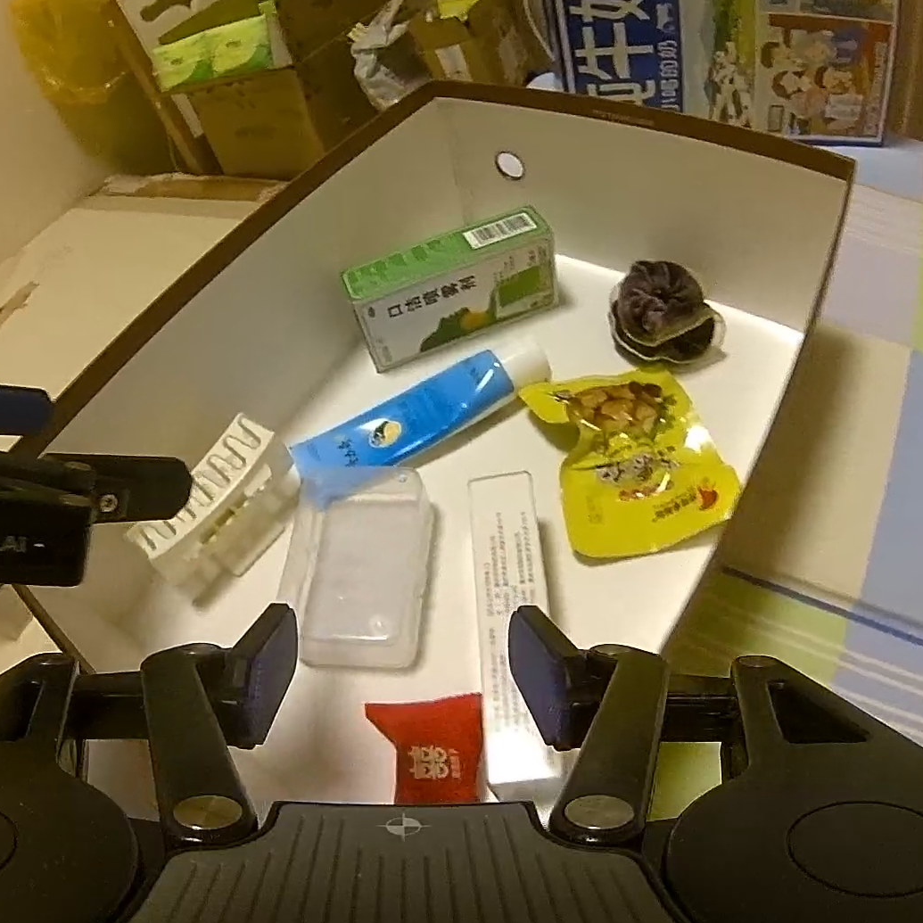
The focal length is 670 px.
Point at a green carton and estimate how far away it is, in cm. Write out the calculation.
Pixel: (449, 285)
Edge pixels: (358, 323), (554, 250)
Size in the image = sqrt((554 - 358)^2 + (323 - 250)^2) = 209 px
Real size ≈ 11.1 cm
Distance from the camera = focal length * real size / size in the image = 670 * 11.1 / 209 = 35.6 cm
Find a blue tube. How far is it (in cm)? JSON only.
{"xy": [414, 437], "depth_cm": 32.2}
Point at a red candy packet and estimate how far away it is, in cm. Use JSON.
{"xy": [432, 749], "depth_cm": 22.2}
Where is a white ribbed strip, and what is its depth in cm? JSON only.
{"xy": [218, 504], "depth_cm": 28.7}
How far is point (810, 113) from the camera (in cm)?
39.2
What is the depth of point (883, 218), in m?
0.353
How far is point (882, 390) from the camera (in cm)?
28.2
